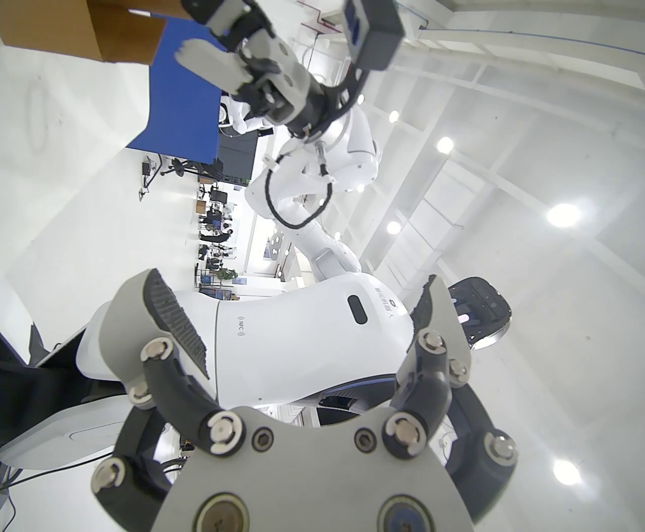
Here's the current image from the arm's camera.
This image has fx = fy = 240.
The distance from the camera to the surface at (502, 212) is 4.0 meters.
Looking through the camera, the surface at (519, 172) is about 3.7 meters away.
Between the surface at (516, 326) and the surface at (132, 260), the object deeper in the scene is the surface at (516, 326).
